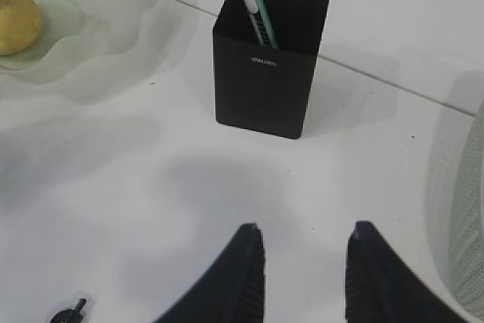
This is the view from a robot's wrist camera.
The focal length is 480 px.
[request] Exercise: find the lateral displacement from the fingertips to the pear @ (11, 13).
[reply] The lateral shift required before the jaws line up with the pear @ (11, 13) is 9.2in left.
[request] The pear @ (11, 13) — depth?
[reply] In camera coordinates, the pear @ (11, 13) has a depth of 15.6in.
